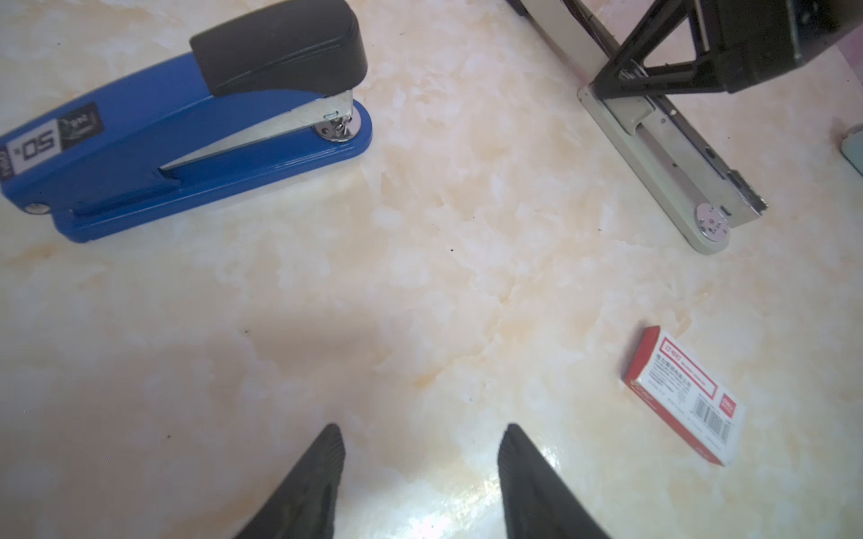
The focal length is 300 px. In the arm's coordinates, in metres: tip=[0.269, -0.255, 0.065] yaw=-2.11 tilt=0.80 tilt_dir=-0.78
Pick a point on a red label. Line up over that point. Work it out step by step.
Red label: pixel (726, 405)
Going straight down, the gripper lands at: (390, 418)
Error right in the image ≈ 0.205 m
Error up in the image ≈ 0.000 m
Image right, in the arm's axes = (cos(yaw), sin(yaw)) = (cos(-2.11), sin(-2.11)) = (-0.513, -0.858)
Image up, in the arm's axes = (-sin(yaw), cos(yaw)) = (0.858, -0.513)
Move = error right · image right + error up · image up = 0.205 · (-0.513, -0.858) + 0.000 · (0.858, -0.513) = (-0.105, -0.176) m
Goal = tip + move = (0.269, -0.255) + (-0.105, -0.176) = (0.164, -0.431) m
Length of the move = √((-0.105)² + (-0.176)²) = 0.205 m
Lined up to begin with (within 0.02 m)? 0.205 ≥ 0.02, so no
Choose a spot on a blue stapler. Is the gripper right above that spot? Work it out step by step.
Blue stapler: pixel (244, 113)
Going straight down, the gripper lands at: (390, 418)
Error right in the image ≈ -0.070 m
Error up in the image ≈ 0.117 m
Image right, in the arm's axes = (cos(yaw), sin(yaw)) = (cos(-2.11), sin(-2.11)) = (-0.513, -0.858)
Image up, in the arm's axes = (-sin(yaw), cos(yaw)) = (0.858, -0.513)
Move = error right · image right + error up · image up = -0.070 · (-0.513, -0.858) + 0.117 · (0.858, -0.513) = (0.136, 0.000) m
Goal = tip + move = (0.269, -0.255) + (0.136, 0.000) = (0.405, -0.255) m
Length of the move = √(0.136² + 0.000²) = 0.136 m
Lined up (within 0.02 m)? 0.136 ≥ 0.02, so no
